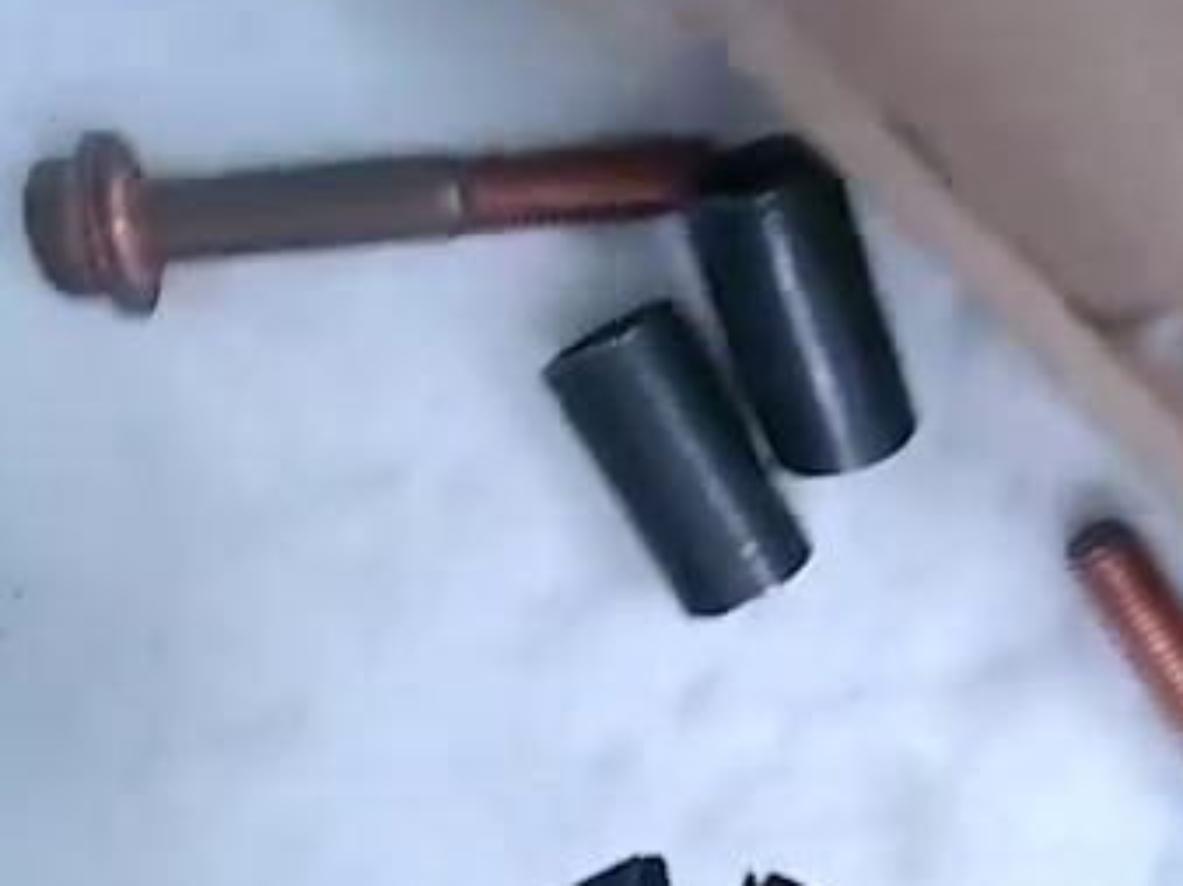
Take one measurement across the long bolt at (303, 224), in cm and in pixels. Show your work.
True span ≈ 6.7 cm
Edges: (26, 224), (624, 224)
Apparent span = 624 - 26 = 598 px
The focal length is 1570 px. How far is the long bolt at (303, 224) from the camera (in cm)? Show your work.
Distance = focal length * true span / apparent span = 1570 * 6.7 / 598 = 17.6 cm
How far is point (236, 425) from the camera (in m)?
0.20
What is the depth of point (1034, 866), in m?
0.21
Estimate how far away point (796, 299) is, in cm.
17.4
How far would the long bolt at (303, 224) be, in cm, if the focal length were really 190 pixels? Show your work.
Distance = focal length * true span / apparent span = 190 * 6.7 / 598 = 2.1 cm
